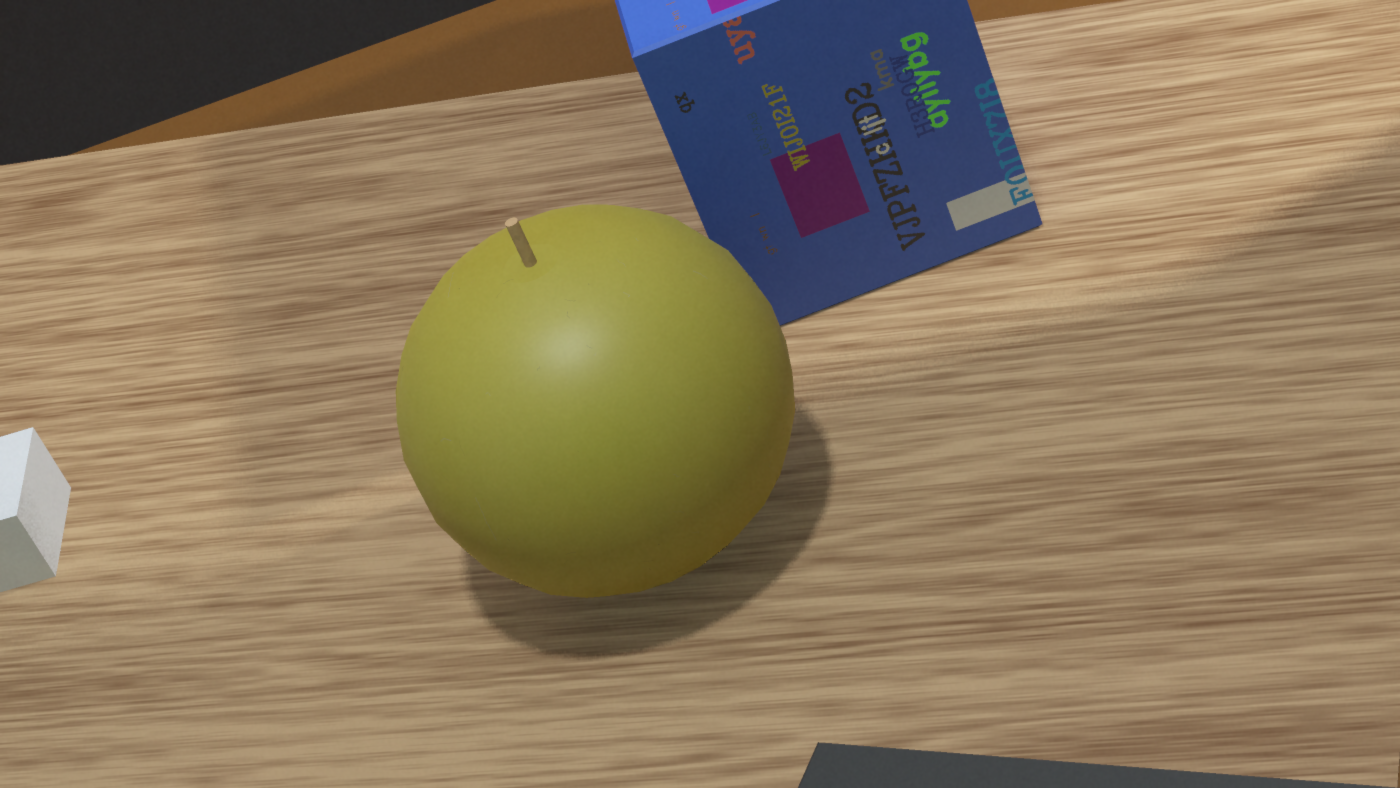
<question>Depth check: which is nearer the camera, the point at (407, 433) or the point at (547, 96)?</question>
<answer>The point at (407, 433)</answer>
<question>What's the range from the camera to the point at (393, 338), in m?</question>
<answer>About 0.718 metres</answer>
<question>Let me know the depth of the point at (682, 217). (Unit: m)</question>
<answer>About 0.716 metres</answer>
